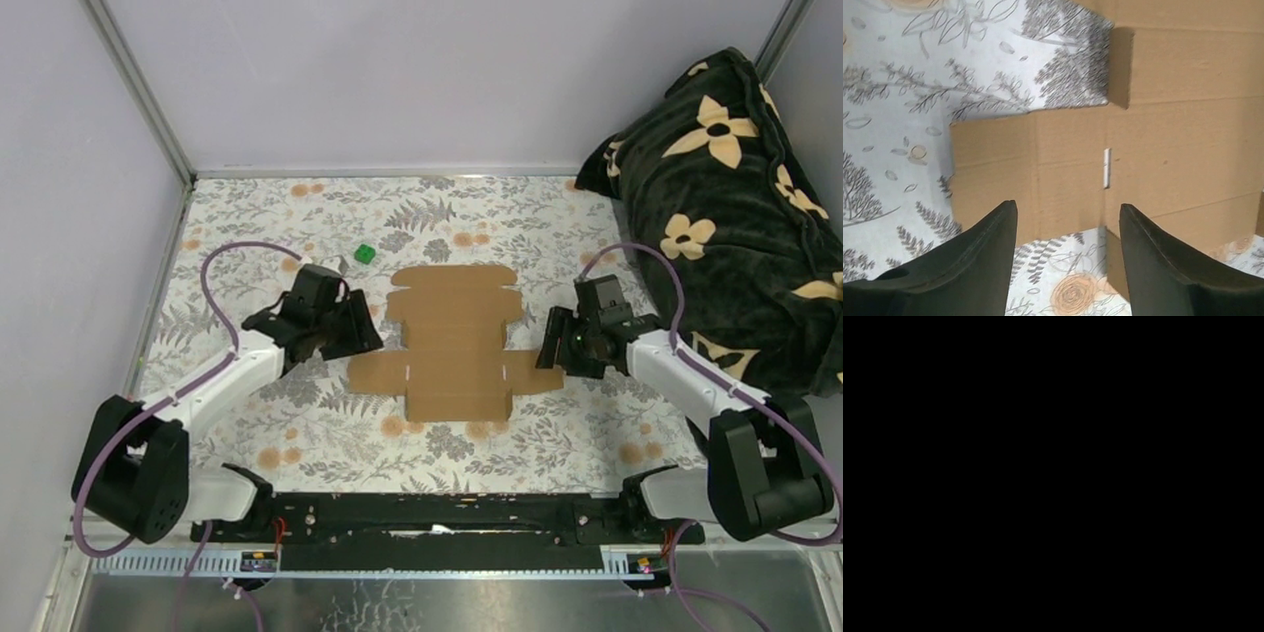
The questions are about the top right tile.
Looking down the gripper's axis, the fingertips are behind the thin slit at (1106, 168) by 7.3cm.
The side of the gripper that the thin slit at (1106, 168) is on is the right.
